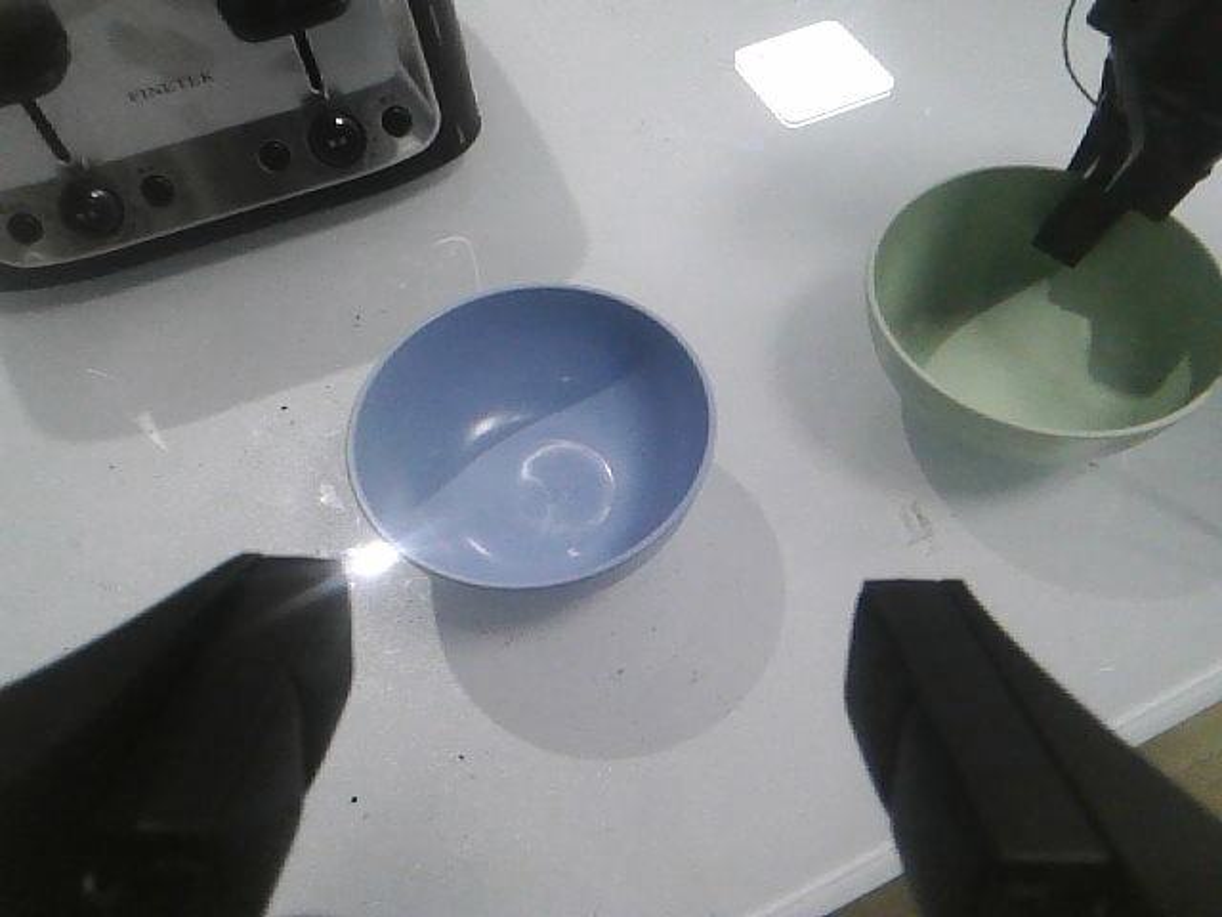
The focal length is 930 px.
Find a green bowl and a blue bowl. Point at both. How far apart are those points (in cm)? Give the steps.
Green bowl: at (1033, 358), depth ≈ 40.9 cm
Blue bowl: at (531, 434), depth ≈ 39.6 cm
Gap across the image ≈ 21.9 cm
Depth gap = 40.9 - 39.6 = 1.3 cm
Distance = √(gap across the image² + depth gap²) = √(21.9² + 1.3²) = 21.9 cm
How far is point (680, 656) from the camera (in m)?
0.34
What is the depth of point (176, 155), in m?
0.43
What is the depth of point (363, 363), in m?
0.43
